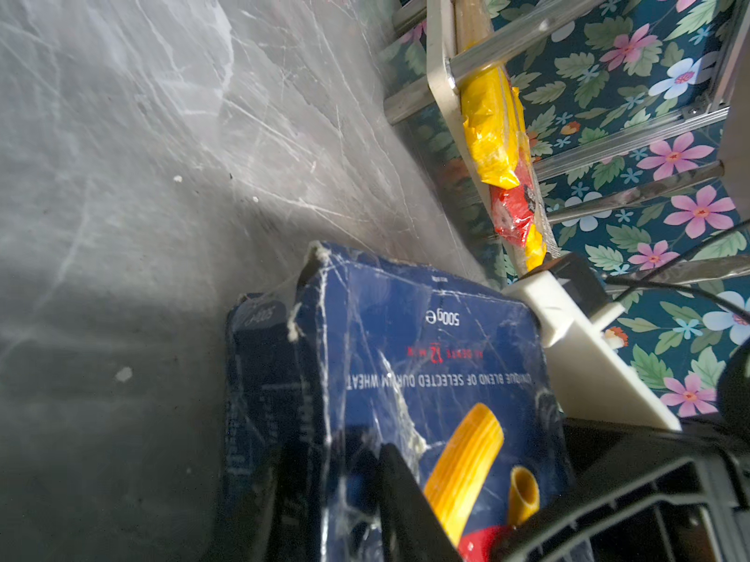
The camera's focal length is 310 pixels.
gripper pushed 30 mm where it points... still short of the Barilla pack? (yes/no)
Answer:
no
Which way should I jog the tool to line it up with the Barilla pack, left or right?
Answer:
right
